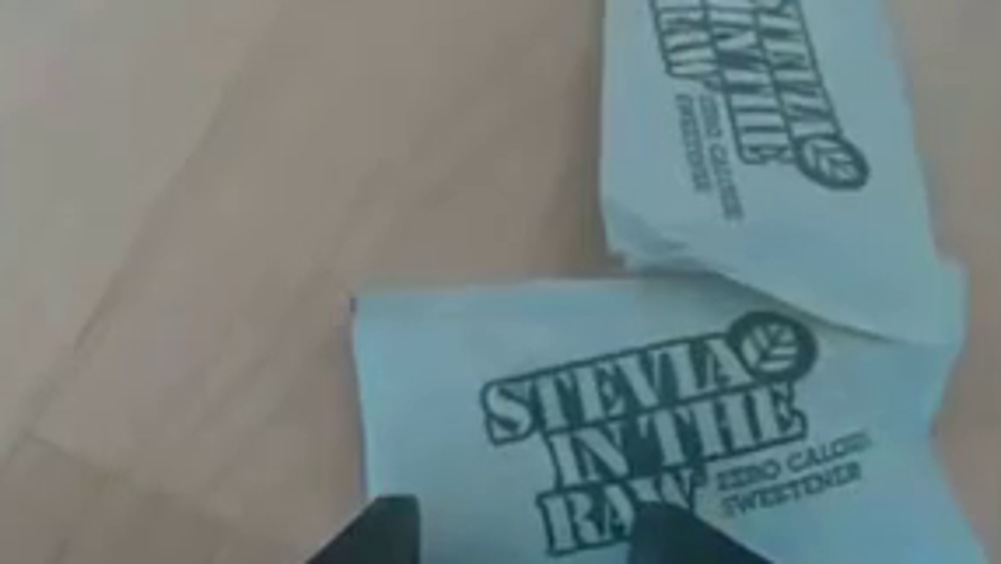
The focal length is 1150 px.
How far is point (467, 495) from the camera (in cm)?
11.0
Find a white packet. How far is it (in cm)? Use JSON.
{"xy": [764, 166], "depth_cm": 12.2}
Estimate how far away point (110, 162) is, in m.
0.124
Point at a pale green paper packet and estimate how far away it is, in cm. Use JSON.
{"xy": [575, 401], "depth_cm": 11.2}
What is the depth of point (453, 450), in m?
0.111
